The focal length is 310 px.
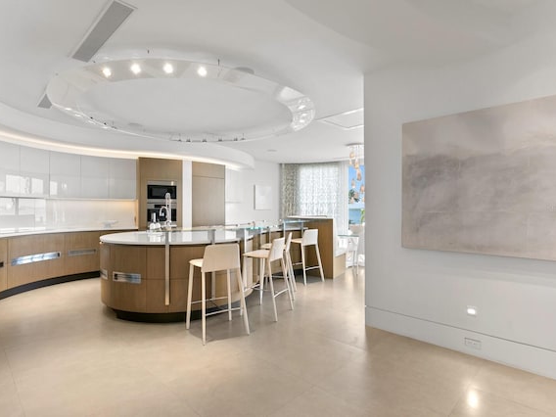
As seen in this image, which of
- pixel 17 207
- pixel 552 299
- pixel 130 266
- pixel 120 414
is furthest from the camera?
pixel 17 207

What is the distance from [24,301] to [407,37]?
575cm

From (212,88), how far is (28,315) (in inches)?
143

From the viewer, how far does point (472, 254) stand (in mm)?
2796

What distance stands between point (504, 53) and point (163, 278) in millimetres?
3954

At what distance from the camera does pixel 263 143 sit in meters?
6.69

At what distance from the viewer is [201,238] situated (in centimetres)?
383

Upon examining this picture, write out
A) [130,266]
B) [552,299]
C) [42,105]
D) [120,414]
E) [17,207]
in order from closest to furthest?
[120,414], [552,299], [130,266], [42,105], [17,207]

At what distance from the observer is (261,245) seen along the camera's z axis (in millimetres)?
5066

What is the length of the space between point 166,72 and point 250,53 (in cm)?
91

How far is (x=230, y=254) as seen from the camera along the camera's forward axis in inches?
129

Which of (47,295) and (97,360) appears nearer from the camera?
(97,360)

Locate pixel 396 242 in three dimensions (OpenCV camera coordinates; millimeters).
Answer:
(1248, 354, 3266)

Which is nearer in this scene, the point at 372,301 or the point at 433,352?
the point at 433,352

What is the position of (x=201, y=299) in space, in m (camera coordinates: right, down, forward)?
(-0.92, 1.08, 3.66)

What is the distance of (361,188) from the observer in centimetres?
770

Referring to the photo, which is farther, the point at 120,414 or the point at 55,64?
the point at 55,64

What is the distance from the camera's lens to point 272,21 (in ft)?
7.91

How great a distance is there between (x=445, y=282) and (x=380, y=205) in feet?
3.21

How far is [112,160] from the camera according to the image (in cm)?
658

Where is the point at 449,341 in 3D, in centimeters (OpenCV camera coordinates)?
(160, 123, 290)

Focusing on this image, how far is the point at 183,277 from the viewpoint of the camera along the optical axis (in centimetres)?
360

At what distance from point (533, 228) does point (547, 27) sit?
156 cm
